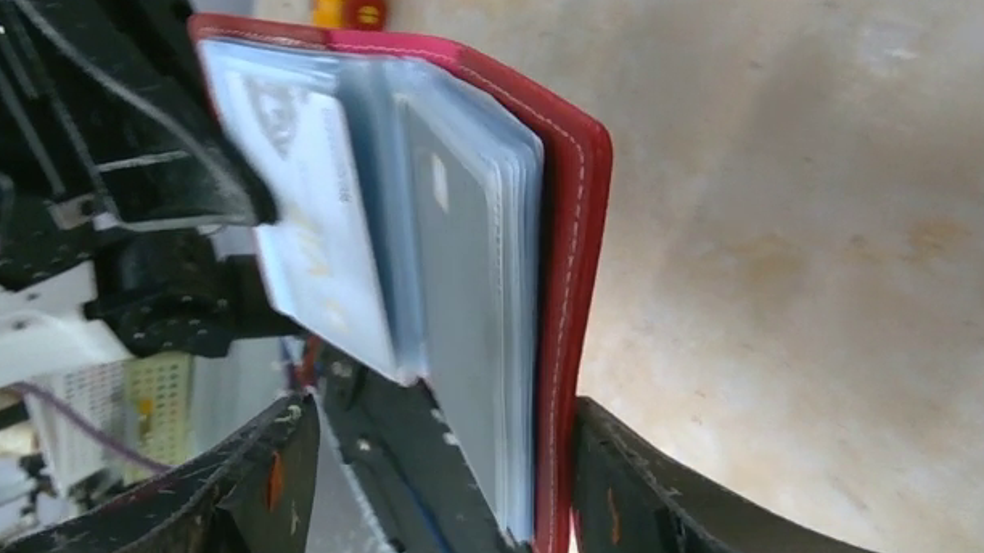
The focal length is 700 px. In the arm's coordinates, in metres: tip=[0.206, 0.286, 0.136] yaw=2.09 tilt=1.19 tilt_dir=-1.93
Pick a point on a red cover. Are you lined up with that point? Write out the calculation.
Red cover: pixel (576, 137)
Going straight down, the gripper lands at: (476, 405)
Offset right in the image ≈ 0.043 m
Offset up in the image ≈ 0.051 m
Image right, in the arm's axes = (cos(yaw), sin(yaw)) = (cos(2.09), sin(2.09)) = (-0.496, 0.868)
Image up, in the arm's axes = (-sin(yaw), cos(yaw)) = (-0.868, -0.496)
Move = offset right × image right + offset up × image up = 0.043 × (-0.496, 0.868) + 0.051 × (-0.868, -0.496) = (-0.066, 0.012) m
Target = tip + move = (0.206, 0.286) + (-0.066, 0.012) = (0.140, 0.298) m
Length of the move = √((-0.066)² + 0.012²) = 0.067 m
Lined up (within 0.02 m)? 0.067 ≥ 0.02, so no
